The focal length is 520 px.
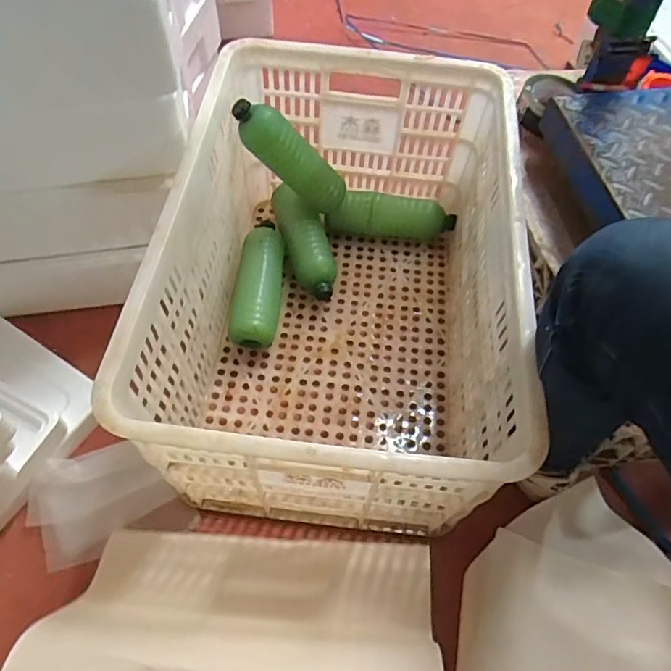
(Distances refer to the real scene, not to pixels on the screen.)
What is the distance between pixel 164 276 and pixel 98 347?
30.8 cm

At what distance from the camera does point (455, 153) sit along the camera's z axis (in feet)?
2.874

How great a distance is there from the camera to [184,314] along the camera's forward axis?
0.642m

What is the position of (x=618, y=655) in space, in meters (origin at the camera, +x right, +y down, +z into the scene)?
(0.344, 0.389, 0.637)

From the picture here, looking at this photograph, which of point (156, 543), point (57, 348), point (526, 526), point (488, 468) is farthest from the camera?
point (57, 348)

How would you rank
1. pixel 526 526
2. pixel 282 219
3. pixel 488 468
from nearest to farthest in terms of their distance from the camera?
pixel 488 468 → pixel 526 526 → pixel 282 219

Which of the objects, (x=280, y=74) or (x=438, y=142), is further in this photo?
(x=438, y=142)

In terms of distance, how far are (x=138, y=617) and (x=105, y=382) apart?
265 millimetres

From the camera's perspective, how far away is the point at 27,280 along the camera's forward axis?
0.797m

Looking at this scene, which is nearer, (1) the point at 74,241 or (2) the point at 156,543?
(2) the point at 156,543

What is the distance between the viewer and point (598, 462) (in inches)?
27.21

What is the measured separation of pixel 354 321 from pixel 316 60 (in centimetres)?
39.6

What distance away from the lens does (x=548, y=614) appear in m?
0.670

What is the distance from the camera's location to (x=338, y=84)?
2.551 feet

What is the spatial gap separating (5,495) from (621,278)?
717mm

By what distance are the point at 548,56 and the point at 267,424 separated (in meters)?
1.226

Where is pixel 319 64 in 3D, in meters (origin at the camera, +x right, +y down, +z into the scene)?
(-0.023, -0.387, 0.749)

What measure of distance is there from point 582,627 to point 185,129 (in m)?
0.805

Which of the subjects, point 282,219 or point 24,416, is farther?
point 282,219

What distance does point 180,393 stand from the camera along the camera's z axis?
0.667 metres

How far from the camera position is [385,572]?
0.598m

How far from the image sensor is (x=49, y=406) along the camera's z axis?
722 millimetres

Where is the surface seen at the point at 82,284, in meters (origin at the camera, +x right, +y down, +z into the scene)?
(-0.395, -0.080, 0.817)
